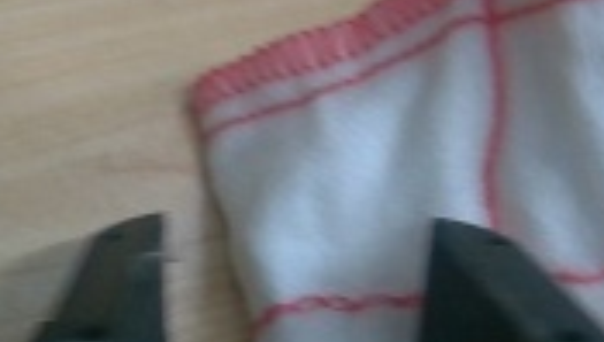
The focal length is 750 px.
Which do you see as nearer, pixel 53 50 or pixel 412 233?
pixel 412 233

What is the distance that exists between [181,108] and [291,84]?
30mm

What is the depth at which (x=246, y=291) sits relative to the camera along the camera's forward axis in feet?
0.356

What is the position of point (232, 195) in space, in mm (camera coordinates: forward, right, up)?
(116, -11, -4)

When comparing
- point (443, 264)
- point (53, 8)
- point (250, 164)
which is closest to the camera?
point (443, 264)

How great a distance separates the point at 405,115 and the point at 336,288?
0.024 meters

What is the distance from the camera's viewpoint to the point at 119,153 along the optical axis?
12.3 cm

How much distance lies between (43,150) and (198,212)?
0.088ft

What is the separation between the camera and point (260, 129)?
0.111 meters

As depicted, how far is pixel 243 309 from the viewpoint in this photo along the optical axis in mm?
109

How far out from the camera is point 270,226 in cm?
10.2

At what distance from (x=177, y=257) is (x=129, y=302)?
0.041m

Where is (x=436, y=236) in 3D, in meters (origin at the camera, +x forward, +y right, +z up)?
(0.091, 0.016, -0.008)

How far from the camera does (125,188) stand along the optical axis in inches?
4.70

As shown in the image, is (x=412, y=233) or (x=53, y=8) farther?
(x=53, y=8)

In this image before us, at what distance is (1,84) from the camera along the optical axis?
12.1 cm

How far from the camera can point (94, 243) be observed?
0.291 ft

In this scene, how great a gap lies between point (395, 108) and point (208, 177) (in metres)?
0.037

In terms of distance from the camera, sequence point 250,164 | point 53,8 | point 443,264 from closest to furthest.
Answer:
point 443,264 < point 250,164 < point 53,8

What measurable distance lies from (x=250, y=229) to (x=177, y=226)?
0.067 feet

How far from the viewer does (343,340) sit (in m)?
0.097

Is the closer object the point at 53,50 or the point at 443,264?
the point at 443,264

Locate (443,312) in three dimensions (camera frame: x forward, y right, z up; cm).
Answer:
(8.9, 1.6, -1.7)
